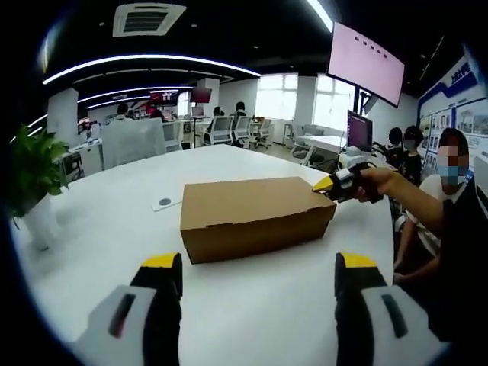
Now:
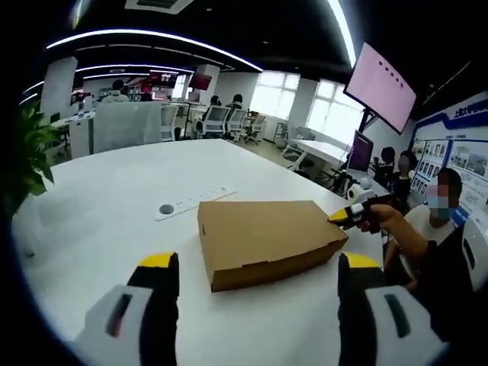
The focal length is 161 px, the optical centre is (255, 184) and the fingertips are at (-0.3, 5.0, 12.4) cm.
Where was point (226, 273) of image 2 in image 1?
[194, 234]
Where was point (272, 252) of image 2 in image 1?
[245, 216]
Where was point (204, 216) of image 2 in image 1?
[186, 193]
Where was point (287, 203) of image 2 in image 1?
[270, 180]
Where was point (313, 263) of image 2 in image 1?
[303, 236]
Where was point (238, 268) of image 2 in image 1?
[202, 229]
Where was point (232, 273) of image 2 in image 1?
[201, 236]
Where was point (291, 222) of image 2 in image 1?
[270, 193]
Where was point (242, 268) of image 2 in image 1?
[206, 228]
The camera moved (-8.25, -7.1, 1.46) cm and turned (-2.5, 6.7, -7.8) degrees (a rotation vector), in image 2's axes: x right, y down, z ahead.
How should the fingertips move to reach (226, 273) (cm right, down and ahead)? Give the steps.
Match in image 1: (194, 234)
Lens distortion: large, but it has little effect on this depth
Without the rotation = (194, 234) rotated by (2.5, -6.7, 7.8) degrees = (166, 219)
Disparity in x = 166 - 226 = -60 px
Pixels from centre = 166 - 255 = -89 px
Depth = (focal length * move right - pixels from centre * move ahead) / disparity = (161 * (-8.25) - (-89) * 1.46) / (-60) = (-1328.25 - (-129.94)) / (-60) = -1198.31 / (-60) = 20.0 cm
Right of the camera ~ -4.1 cm
Down from the camera ~ 12.5 cm
Offset = (right, down, depth) - fingertips = (-4.1, 12.5, 20.0) - (-0.3, 5.0, 12.4) = (-3.8, 7.5, 7.6) cm
Would the fingertips close on that exact spot? no
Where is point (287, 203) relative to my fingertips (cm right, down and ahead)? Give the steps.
Match in image 1: (270, 180)
Lens distortion: small
Without the rotation = (270, 180) rotated by (2.5, -6.7, 7.8) degrees = (252, 174)
Disparity in x = 252 - 287 = -35 px
Pixels from centre = 252 - 255 = -3 px
Depth = (focal length * move right - pixels from centre * move ahead) / disparity = (161 * (-8.25) - (-3) * 1.46) / (-35) = (-1328.25 - (-4.38)) / (-35) = -1323.87 / (-35) = 37.8 cm
Right of the camera ~ 7.8 cm
Down from the camera ~ 4.6 cm
Offset = (right, down, depth) - fingertips = (7.8, 4.6, 37.8) - (-0.3, 5.0, 12.4) = (8.1, -0.4, 25.4) cm
Would the fingertips close on that exact spot? no
